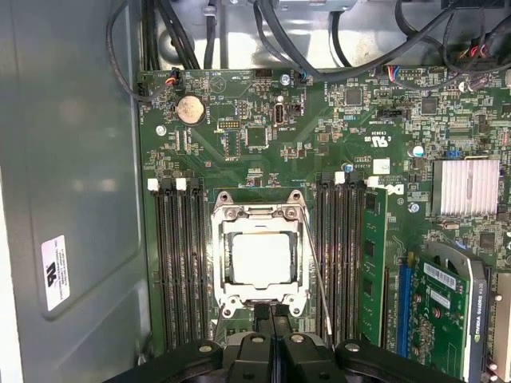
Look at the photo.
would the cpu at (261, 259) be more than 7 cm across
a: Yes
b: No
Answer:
b
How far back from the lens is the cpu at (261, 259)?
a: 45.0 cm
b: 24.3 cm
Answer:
b
